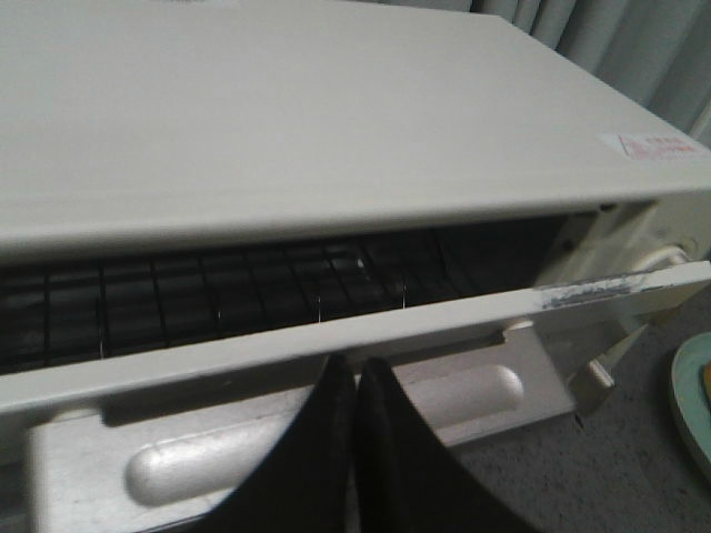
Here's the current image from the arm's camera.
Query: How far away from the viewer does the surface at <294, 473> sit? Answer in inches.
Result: 2.8in
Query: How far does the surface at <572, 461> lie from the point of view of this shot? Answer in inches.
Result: 13.2in
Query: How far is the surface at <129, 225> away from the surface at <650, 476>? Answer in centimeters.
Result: 34.7cm
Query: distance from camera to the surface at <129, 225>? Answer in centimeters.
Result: 12.9cm
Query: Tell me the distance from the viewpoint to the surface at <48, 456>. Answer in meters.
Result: 0.103m
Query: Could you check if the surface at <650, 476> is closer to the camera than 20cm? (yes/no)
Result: no
